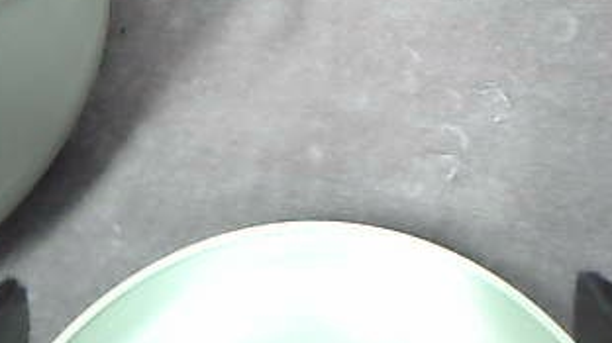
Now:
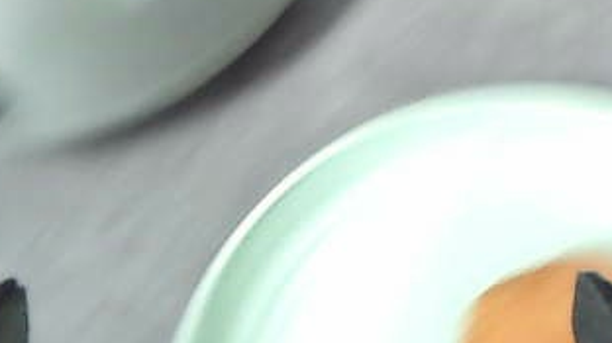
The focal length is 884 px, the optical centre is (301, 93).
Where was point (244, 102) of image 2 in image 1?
[21, 253]
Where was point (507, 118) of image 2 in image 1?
[266, 247]
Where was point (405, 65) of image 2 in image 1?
[175, 200]
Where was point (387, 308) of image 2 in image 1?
out of view
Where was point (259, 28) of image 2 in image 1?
[27, 181]
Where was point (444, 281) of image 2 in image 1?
out of view
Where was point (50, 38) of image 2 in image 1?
out of view
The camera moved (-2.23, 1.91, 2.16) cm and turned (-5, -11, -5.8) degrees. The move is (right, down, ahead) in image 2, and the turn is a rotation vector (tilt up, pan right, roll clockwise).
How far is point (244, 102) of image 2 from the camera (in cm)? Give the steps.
Match in image 1: (21, 253)
Lens distortion: small
Corrected for the turn = (21, 253) rotated by (5, 11, 5.8) degrees = (191, 150)
Parallax in x = 191 - 244 = -53 px
Pixels from centre = 191 - 301 = -110 px
Depth = (focal length · move right - pixels from centre · move ahead) / parallax = (884 · (-2.23) - (-110) · 2.16) / (-53) = (-1971.32 - (-237.6)) / (-53) = -1733.72 / (-53) = 32.7 cm
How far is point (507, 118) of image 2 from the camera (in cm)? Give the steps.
Match in image 1: (266, 247)
Lens distortion: small
Corrected for the turn = (266, 247) rotated by (5, 11, 5.8) degrees = (424, 174)
Parallax in x = 424 - 507 = -83 px
Pixels from centre = 424 - 301 = 123 px
Depth = (focal length · move right - pixels from centre · move ahead) / parallax = (884 · (-2.23) - 123 · 2.16) / (-83) = (-1971.32 - 265.68) / (-83) = -2237 / (-83) = 27.0 cm
